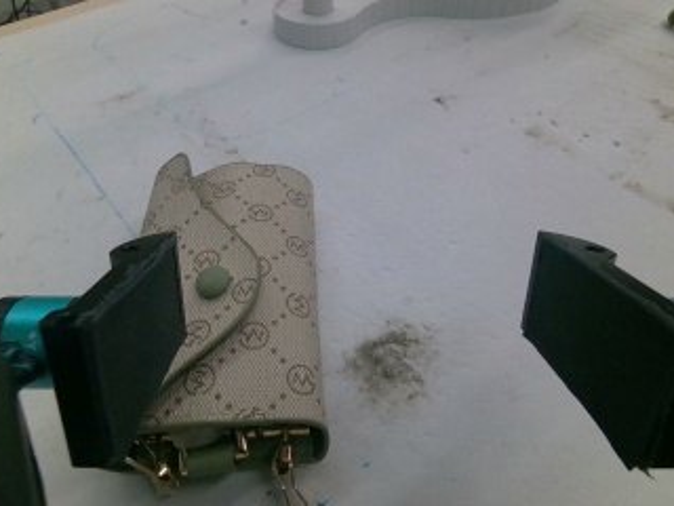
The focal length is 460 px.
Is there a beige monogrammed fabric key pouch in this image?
Yes.
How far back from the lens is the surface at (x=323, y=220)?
Roughly 7.5 in from the viewpoint.
